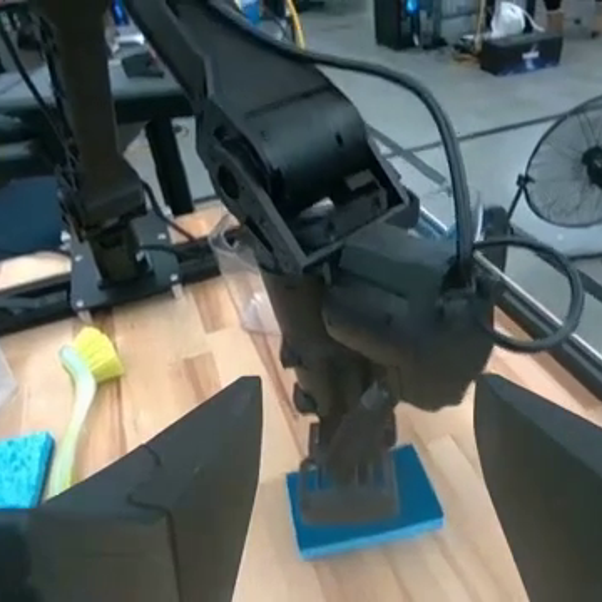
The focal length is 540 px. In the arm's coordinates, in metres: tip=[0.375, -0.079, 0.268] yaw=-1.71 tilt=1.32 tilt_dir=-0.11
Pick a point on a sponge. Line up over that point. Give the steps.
Sponge: pixel (413, 499)
Where the gripper would land: below the image
Gap right in the image ~ 0.029 m
Gap up in the image ~ 0.154 m
Image right, in the arm's axes = (cos(yaw), sin(yaw)) = (cos(-1.71), sin(-1.71)) = (-0.139, -0.990)
Image up, in the arm's axes = (-sin(yaw), cos(yaw)) = (0.990, -0.139)
Move = gap right * image right + gap up * image up = 0.029 * (-0.139, -0.990) + 0.154 * (0.990, -0.139) = (0.148, -0.050) m
New position = tip + move = (0.375, -0.079) + (0.148, -0.050) = (0.523, -0.129) m
Distance to move = sqrt(0.148**2 + (-0.050)**2) = 0.156 m
Lined up before moving (within 0.02 m)? 0.156 >= 0.02, so no
